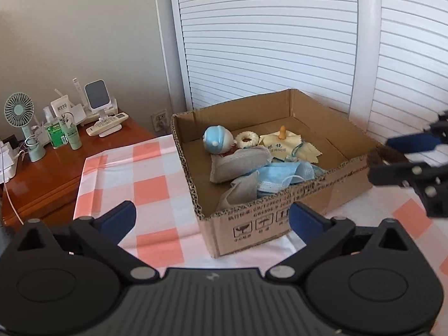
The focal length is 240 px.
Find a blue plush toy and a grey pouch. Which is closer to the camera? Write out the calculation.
Blue plush toy: at (217, 139), depth ≈ 36.6 cm
Grey pouch: at (226, 168), depth ≈ 32.1 cm
Comparison: 32.1 < 36.6
Closer to the camera: grey pouch
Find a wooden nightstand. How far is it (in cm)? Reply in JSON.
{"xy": [43, 189], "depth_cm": 46.2}
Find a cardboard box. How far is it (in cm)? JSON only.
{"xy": [233, 230], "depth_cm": 22.5}
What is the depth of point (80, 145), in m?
0.603
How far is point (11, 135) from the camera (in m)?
0.585
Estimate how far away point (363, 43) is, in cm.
37.2
